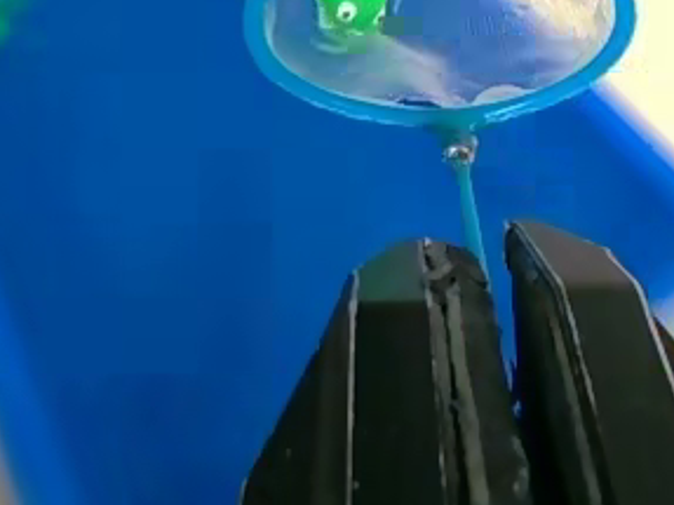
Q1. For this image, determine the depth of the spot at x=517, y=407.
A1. 7.3 cm

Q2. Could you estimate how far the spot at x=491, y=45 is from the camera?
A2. 17.2 cm

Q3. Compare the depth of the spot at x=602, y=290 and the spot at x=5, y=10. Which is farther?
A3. the spot at x=5, y=10

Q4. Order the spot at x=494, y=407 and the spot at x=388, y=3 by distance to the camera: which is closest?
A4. the spot at x=494, y=407

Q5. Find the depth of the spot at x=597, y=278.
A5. 7.5 cm

